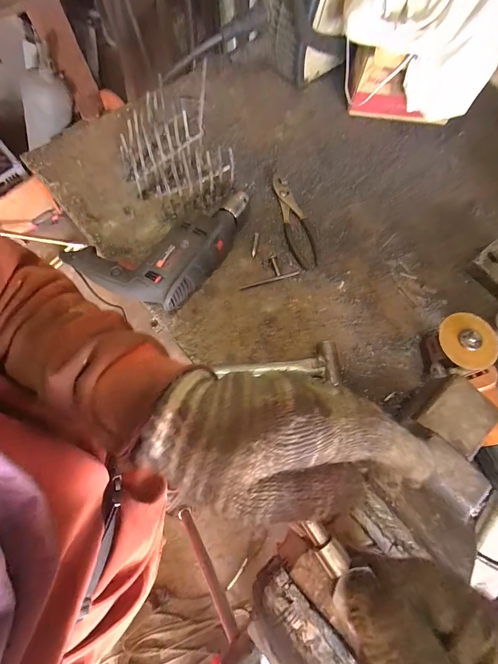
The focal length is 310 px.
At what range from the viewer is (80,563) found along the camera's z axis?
29.0 centimetres

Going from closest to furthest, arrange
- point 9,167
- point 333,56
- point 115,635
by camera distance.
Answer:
point 115,635
point 333,56
point 9,167

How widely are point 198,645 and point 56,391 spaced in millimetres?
1305

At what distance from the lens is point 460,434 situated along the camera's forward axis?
336mm

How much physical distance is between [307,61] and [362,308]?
0.496 m

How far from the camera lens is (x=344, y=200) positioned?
59.6 centimetres

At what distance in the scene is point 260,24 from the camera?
1.876ft

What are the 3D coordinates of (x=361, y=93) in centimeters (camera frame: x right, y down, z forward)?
(21.8, -46.1, 59.9)

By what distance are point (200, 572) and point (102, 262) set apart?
116.2 cm

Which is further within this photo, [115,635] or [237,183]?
[237,183]

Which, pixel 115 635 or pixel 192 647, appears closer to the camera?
pixel 115 635

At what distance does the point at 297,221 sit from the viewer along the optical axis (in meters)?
0.570

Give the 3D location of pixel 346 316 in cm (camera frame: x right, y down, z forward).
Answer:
(16.6, -2.8, 53.2)

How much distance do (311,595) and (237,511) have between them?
124mm

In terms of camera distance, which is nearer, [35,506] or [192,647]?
[35,506]

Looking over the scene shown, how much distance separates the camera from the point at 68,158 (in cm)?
56.6

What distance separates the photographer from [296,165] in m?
0.604

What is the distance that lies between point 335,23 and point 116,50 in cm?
111.6

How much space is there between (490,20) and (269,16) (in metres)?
0.353

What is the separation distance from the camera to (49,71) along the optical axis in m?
1.006

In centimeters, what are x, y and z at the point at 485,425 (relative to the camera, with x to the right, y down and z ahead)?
(25.9, 10.1, 34.2)

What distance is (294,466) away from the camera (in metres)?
0.173

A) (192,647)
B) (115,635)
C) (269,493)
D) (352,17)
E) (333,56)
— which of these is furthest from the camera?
(192,647)
